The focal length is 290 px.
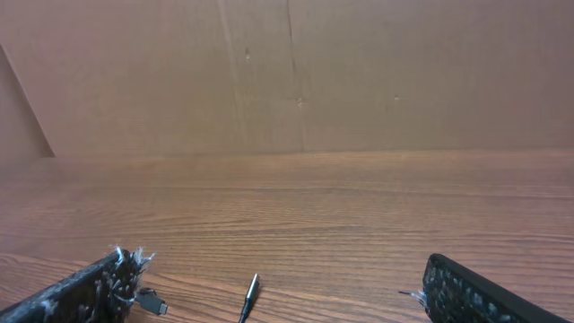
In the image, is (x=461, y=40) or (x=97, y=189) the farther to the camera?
(x=97, y=189)

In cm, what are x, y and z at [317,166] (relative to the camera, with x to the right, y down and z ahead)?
(6.6, 1.2, 57.6)

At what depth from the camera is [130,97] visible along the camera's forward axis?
0.72 metres

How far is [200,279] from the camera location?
1.148ft

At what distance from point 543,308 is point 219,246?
0.35m

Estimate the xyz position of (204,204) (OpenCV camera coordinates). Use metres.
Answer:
(-0.139, 0.076, 0.508)

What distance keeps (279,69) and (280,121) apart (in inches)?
4.32

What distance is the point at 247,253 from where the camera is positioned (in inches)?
14.90

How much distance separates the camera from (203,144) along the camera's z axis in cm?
72.0

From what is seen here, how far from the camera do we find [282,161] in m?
0.62

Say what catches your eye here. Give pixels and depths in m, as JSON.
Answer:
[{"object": "small black silver-tipped plug", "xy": [153, 306], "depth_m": 0.321}]

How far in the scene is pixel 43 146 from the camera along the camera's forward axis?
900mm

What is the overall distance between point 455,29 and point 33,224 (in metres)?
0.82

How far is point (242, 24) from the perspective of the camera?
1.884 feet

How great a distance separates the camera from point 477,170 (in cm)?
47.2

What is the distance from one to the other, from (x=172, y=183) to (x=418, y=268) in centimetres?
48.2

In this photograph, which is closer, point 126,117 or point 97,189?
point 97,189

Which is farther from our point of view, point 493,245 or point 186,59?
point 186,59
